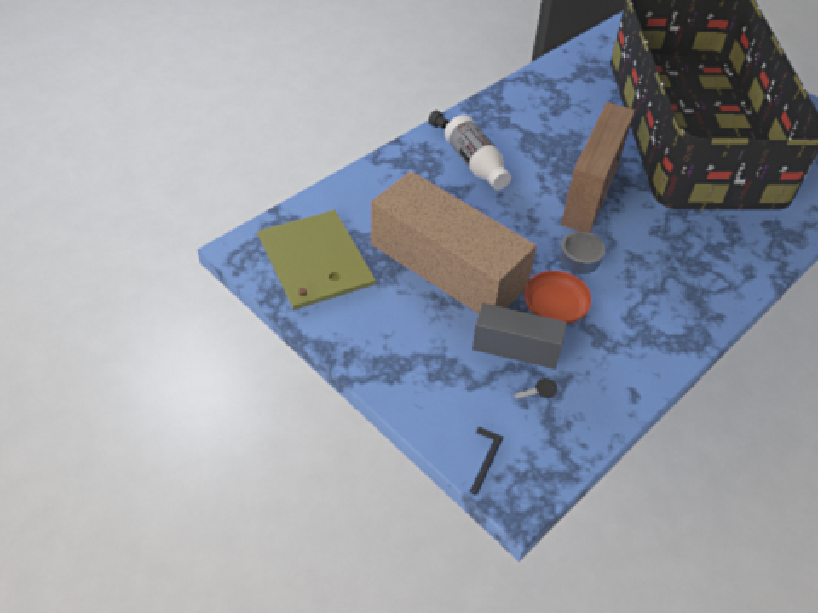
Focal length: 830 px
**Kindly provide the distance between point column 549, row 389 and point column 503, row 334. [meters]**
0.084

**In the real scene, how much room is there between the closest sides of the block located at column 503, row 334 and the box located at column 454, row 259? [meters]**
0.014

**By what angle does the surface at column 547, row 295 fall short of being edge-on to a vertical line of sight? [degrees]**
89

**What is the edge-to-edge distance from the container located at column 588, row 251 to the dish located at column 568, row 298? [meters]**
0.019

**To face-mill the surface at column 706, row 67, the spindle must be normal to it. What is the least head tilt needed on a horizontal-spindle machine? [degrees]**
90

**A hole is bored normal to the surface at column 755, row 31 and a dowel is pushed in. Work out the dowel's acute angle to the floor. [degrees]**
0

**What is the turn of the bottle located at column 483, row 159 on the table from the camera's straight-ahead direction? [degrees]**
29

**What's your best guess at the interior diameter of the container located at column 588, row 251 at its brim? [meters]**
0.049

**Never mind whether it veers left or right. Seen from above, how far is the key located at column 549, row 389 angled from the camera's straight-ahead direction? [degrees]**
53

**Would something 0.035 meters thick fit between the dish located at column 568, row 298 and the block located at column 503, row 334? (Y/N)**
N

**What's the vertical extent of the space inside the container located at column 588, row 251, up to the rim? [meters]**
0.018

